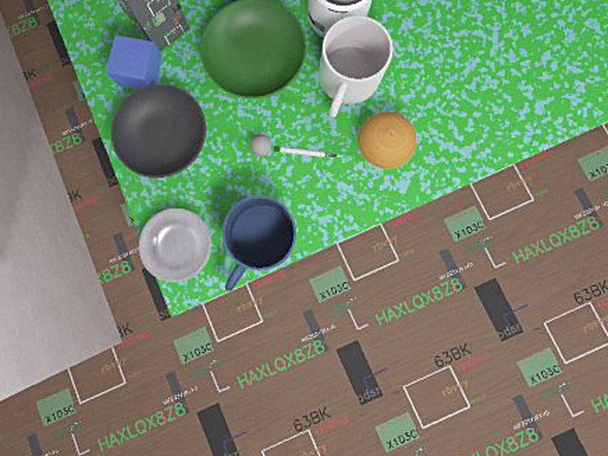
(1) Camera-to-mug @ <258, 235> range? Round it. Answer in a sentence.
Solution: From the lens, the mug @ <258, 235> is about 30 inches away.
(2) What is the distance between the camera and pixel <365, 25>? Round it. Answer in a sentence.
Solution: By my estimate, pixel <365, 25> is 27 inches from the camera.
(3) What's the camera's distance to pixel <226, 182>? Round it. Answer in a sentence.
Solution: The camera depth at pixel <226, 182> is 30 inches.
(4) Estimate the distance between the camera and pixel <205, 50>. Round it. Answer in a sentence.
Solution: Relative to the camera, pixel <205, 50> sits at a depth of 29 inches.
(5) Which has the lower depth value, pixel <589, 374> or pixel <301, 57>? Answer in a sentence.
Solution: Of pixel <301, 57> and pixel <589, 374>, the one nearer the lens is pixel <301, 57>.
(6) Say the depth of pixel <3, 341>. Round it. Answer in a sentence.
Solution: The picture puts pixel <3, 341> at a depth of 35 inches.
(7) Please give distance of the mug @ <258, 235> from pixel <589, 374>. Round it. Answer in a sentence.
Solution: A string stretched from the mug @ <258, 235> to pixel <589, 374> would measure 43 inches.
